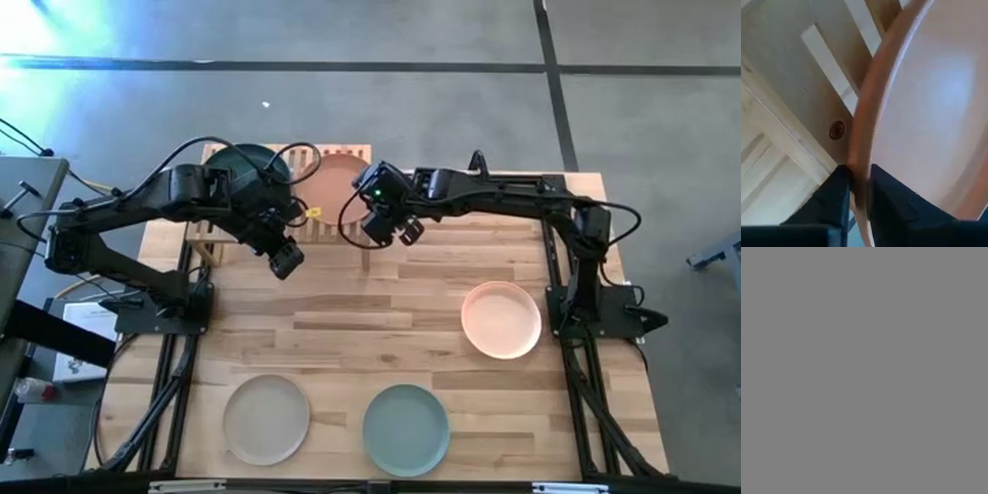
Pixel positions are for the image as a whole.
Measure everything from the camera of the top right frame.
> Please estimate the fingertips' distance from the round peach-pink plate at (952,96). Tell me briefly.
Looks like 9.5 cm.
